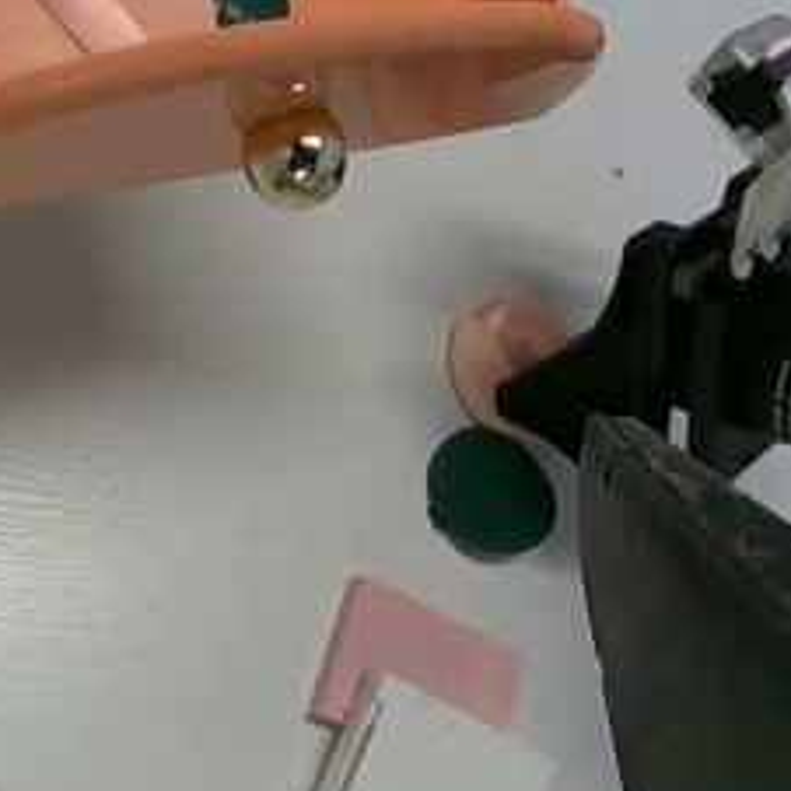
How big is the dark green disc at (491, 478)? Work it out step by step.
True span ≈ 4.9 cm
Opposite edges: (491, 432), (491, 558)
Span in the image = 558 − 432 = 126 px
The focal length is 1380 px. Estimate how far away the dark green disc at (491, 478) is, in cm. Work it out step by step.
Depth = focal length × true span / span in the image = 1380 × 4.9 / 126 = 53.7 cm
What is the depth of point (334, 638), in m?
0.482
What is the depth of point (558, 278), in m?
0.586
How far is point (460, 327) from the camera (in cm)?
55.0
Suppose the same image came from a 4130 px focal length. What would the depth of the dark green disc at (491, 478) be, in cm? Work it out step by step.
Depth = focal length × true span / span in the image = 4130 × 4.9 / 126 = 160.6 cm
